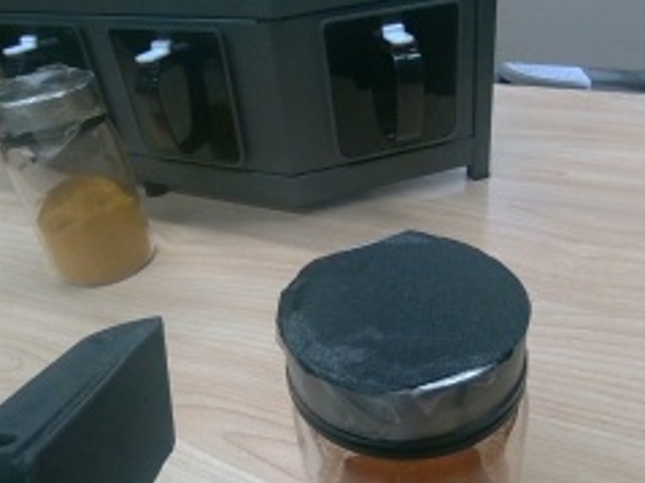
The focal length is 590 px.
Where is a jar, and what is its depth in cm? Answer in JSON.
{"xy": [403, 311], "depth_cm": 12.0}
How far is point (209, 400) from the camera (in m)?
0.244
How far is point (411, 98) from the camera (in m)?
0.330
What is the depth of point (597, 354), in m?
0.253
